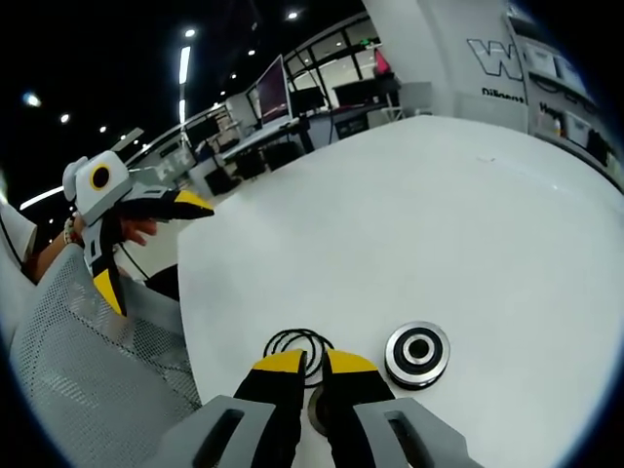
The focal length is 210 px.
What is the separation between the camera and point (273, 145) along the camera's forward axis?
234.3 cm

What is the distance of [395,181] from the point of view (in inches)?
11.65

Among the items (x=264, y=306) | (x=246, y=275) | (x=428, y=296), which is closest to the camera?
(x=428, y=296)

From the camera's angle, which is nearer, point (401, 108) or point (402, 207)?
point (402, 207)

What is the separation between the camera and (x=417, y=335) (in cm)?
10.8

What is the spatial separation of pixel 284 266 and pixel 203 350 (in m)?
0.127

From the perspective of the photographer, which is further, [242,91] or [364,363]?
[242,91]

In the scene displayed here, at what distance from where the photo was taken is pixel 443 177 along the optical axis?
269 mm

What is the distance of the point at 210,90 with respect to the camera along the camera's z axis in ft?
10.188

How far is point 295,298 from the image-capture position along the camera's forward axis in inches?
7.32

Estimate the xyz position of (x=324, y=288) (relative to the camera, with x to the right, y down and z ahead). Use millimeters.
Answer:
(9, 36, 186)

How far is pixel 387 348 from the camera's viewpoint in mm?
111

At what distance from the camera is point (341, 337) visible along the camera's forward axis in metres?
0.145

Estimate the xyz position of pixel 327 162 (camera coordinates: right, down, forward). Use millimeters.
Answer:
(29, -201, 455)

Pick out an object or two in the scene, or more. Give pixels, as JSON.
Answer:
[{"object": "wall", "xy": [488, 49]}]

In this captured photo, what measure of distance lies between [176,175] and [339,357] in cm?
537.1

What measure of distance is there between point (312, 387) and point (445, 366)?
0.088 m

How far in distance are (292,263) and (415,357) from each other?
159 millimetres
